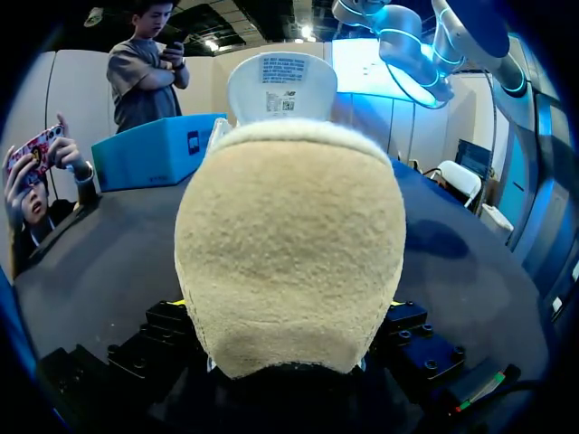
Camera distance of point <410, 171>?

49.8 centimeters

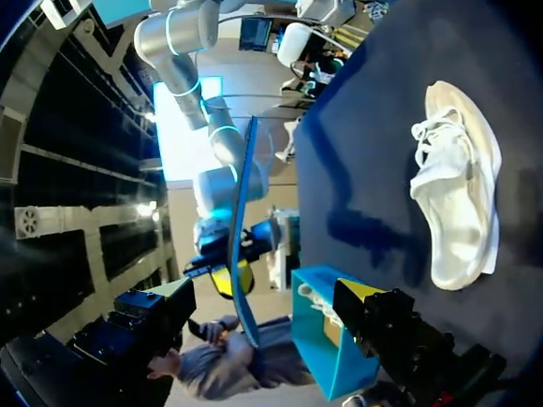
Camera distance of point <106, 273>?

298.8 centimeters

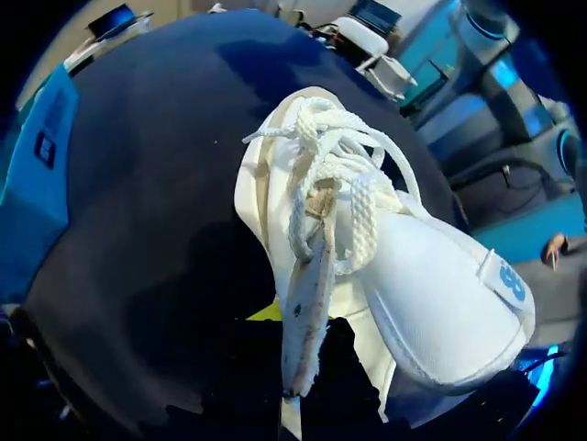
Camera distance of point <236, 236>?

19.2 centimeters

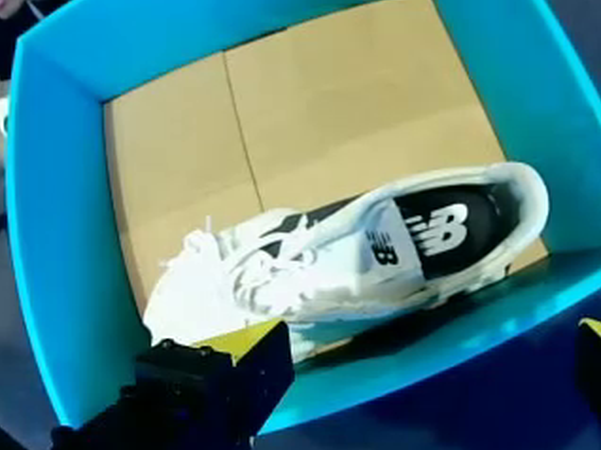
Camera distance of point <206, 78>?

35.3 centimeters

